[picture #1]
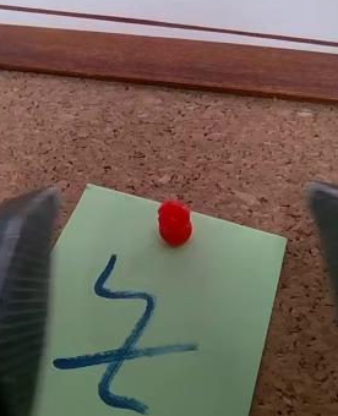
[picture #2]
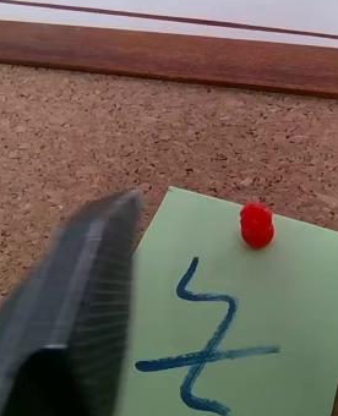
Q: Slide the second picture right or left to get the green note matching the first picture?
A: Left
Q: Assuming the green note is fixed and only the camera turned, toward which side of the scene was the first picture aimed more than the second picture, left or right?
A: Right
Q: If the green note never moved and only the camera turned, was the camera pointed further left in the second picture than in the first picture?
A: Yes
